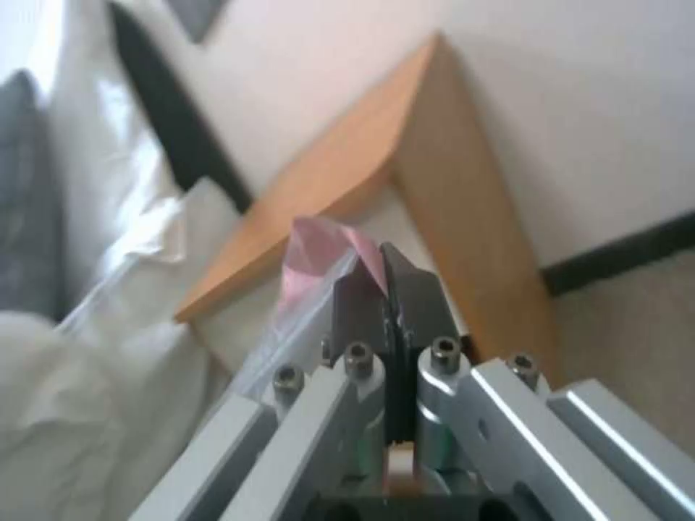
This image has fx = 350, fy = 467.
### Between point (234, 207) and point (543, 280), what's closest to the camera?
Point (543, 280).

### What's the z-distance of point (470, 208) from the camera?
419 mm.

### Say the depth of point (615, 306).
579 mm.

### How far is point (615, 306) to point (234, 207)?
740 mm.

### Point (633, 156): more than 220 mm from the lens or not? True or false?
True.

### Determine whether point (622, 215) is positioned at a distance of less than 300 mm from the camera. True or false?
False.

